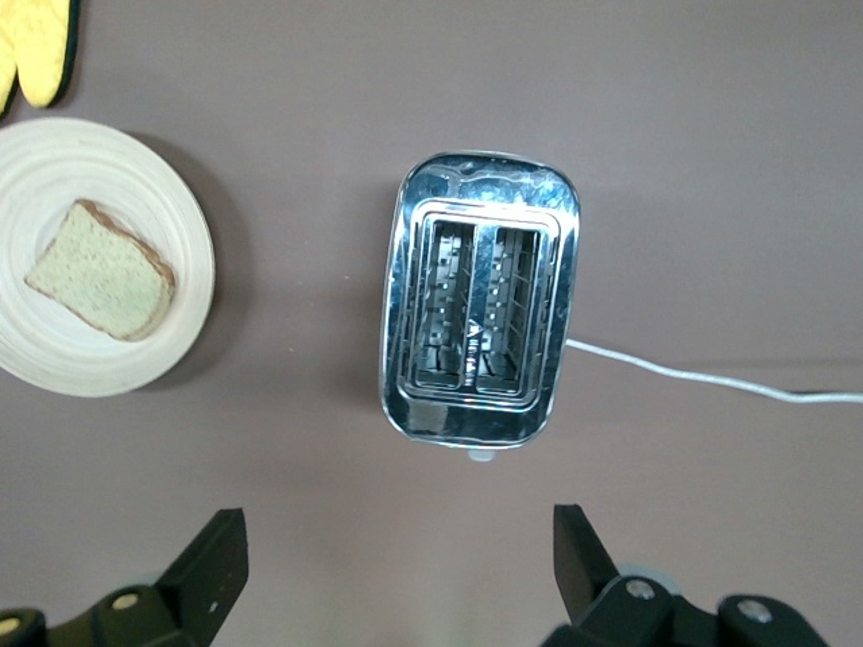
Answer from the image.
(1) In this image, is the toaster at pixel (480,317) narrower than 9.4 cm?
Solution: no
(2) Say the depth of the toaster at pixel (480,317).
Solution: Estimated at 43.2 cm.
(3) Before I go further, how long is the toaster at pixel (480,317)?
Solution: That's around 24.6 cm.
